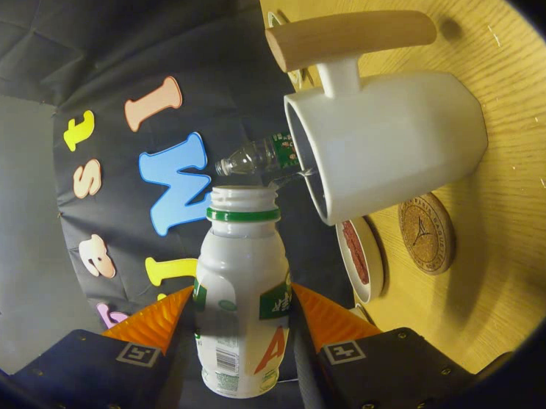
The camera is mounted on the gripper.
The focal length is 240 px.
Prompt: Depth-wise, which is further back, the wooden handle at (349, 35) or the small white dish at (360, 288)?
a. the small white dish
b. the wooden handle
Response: a.

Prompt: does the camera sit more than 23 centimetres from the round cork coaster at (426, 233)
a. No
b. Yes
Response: a.

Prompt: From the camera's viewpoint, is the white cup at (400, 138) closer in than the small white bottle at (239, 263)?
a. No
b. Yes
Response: b.

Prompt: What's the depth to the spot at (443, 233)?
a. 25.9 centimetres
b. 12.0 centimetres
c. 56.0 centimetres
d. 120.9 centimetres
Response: b.

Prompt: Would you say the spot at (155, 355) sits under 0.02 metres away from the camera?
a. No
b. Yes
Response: a.

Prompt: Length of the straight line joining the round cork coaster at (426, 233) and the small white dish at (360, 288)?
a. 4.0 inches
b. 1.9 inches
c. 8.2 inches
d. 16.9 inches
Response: c.

